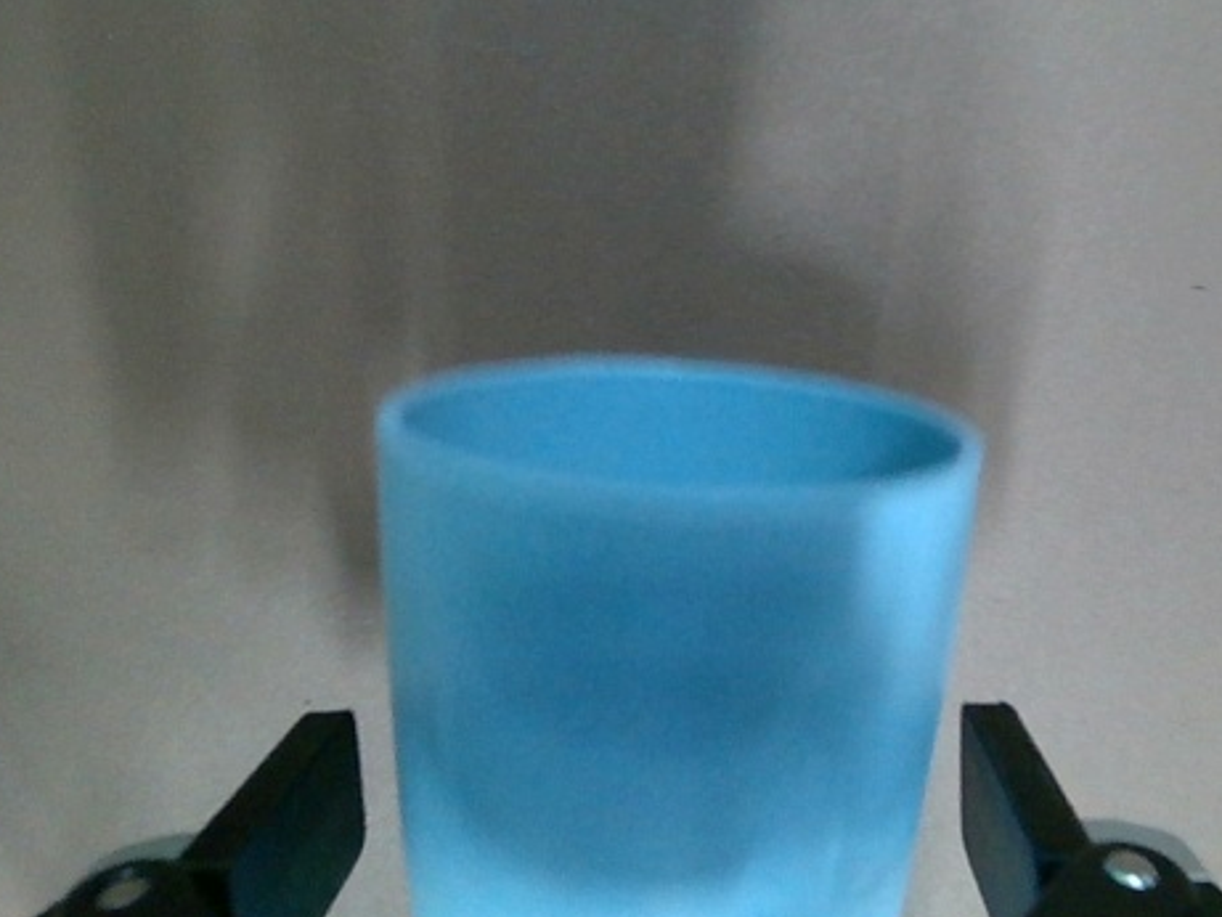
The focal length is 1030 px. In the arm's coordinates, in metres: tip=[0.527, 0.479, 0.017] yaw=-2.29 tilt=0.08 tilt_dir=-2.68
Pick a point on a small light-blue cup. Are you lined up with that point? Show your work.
Small light-blue cup: pixel (674, 579)
Going straight down, the gripper lands at: (662, 737)
Error right in the image ~ 0.001 m
Error up in the image ~ 0.042 m
Image right, in the arm's axes = (cos(yaw), sin(yaw)) = (cos(-2.29), sin(-2.29)) = (-0.659, -0.752)
Image up, in the arm's axes = (-sin(yaw), cos(yaw)) = (0.752, -0.659)
Move = error right * image right + error up * image up = 0.001 * (-0.659, -0.752) + 0.042 * (0.752, -0.659) = (0.031, -0.028) m
Target = tip + move = (0.527, 0.479) + (0.031, -0.028) = (0.558, 0.451) m
Length of the move = sqrt(0.031**2 + (-0.028)**2) = 0.042 m
Lined up (within 0.02 m)? 0.042 >= 0.02, so no
